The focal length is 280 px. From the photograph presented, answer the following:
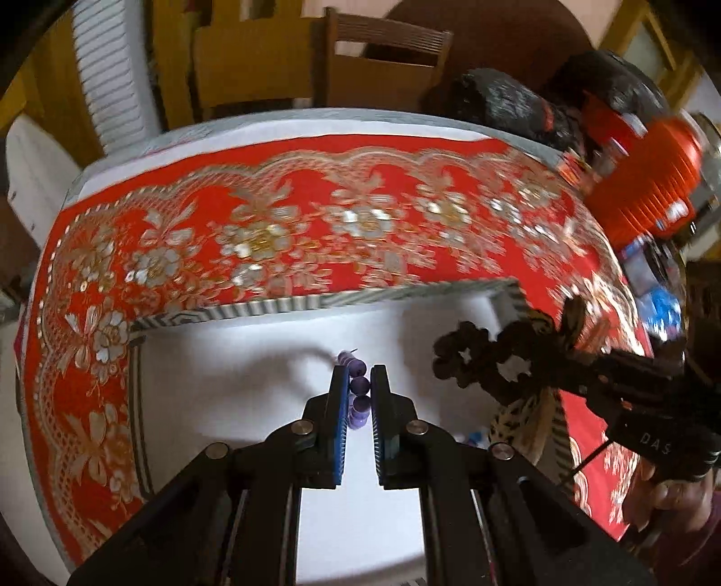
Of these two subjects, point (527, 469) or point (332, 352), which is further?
point (332, 352)

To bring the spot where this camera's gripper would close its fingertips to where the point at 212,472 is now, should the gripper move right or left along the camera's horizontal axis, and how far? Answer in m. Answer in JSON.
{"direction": "left", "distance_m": 0.040}

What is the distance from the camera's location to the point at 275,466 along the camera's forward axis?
0.203 ft

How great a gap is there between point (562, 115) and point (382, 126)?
80.2cm

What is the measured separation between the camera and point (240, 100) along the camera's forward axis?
584 millimetres

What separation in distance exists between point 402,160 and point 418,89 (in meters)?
0.580

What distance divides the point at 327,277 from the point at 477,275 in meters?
0.156

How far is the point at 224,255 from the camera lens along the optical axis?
0.744ft

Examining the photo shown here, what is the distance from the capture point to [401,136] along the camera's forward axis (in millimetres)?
366

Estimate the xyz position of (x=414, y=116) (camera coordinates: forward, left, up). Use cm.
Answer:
(41.4, -9.7, 33.7)

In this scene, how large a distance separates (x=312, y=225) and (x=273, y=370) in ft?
0.468

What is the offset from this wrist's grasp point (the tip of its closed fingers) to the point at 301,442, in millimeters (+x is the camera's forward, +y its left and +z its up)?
(-57, 17, -7)

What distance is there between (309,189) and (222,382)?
21.1 cm

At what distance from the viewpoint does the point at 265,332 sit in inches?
7.88

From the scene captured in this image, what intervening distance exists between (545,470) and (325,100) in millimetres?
876

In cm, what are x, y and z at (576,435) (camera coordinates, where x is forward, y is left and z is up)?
(21.3, -24.1, -14.8)

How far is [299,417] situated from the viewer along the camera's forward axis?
180 millimetres

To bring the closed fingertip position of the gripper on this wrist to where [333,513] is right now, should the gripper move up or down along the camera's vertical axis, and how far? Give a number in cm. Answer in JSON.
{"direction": "down", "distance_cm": 11.4}

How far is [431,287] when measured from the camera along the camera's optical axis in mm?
214

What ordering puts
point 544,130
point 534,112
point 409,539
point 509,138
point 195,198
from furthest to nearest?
1. point 544,130
2. point 534,112
3. point 509,138
4. point 195,198
5. point 409,539

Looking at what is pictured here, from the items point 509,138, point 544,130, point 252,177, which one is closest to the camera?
point 252,177

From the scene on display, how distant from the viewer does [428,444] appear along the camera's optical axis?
0.071 meters

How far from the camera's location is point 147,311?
0.189 meters

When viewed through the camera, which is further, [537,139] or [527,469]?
[537,139]

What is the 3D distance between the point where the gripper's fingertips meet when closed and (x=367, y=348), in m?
0.082

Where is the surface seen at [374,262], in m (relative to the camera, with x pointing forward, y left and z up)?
(0.253, -0.012, 0.037)

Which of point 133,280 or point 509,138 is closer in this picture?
point 133,280
